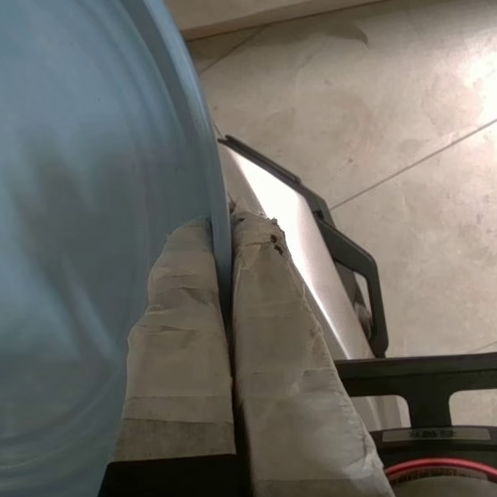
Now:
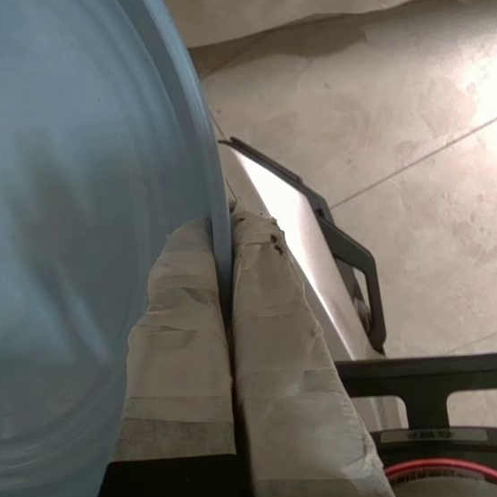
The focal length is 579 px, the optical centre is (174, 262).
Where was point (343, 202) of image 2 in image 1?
[344, 203]
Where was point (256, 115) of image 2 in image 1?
[253, 112]
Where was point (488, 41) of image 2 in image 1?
[496, 34]
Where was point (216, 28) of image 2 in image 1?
[209, 19]
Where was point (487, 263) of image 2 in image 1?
[494, 267]
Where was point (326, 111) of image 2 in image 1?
[326, 108]
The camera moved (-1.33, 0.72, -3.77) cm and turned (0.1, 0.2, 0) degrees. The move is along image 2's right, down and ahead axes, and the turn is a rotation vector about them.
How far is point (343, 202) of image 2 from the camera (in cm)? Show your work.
In image 1: (344, 203)
Lens distortion: small
Without the rotation = (344, 203) rotated by (-0.1, -0.2, 0) degrees = (342, 204)
Disparity in y = 204 - 202 = 2 px, too small to triangulate
Depth ≈ 103.1 cm
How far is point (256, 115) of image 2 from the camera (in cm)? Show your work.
In image 1: (253, 112)
Lens distortion: small
Without the rotation = (253, 112) rotated by (-0.1, -0.2, 0) degrees = (251, 113)
Disparity in x = 251 - 256 = -5 px, too small to triangulate
Depth ≈ 105.4 cm
